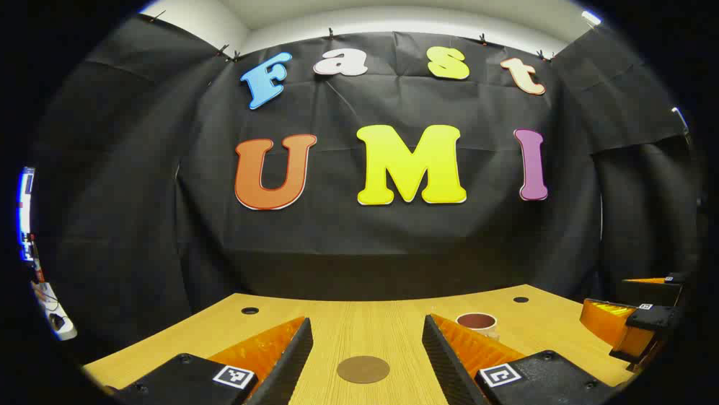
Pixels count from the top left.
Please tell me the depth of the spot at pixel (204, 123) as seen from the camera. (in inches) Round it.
~27 in
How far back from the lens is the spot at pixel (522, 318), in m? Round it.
~0.41 m
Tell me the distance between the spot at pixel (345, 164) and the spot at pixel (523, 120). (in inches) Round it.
~29 in
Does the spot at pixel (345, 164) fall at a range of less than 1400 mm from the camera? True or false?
true
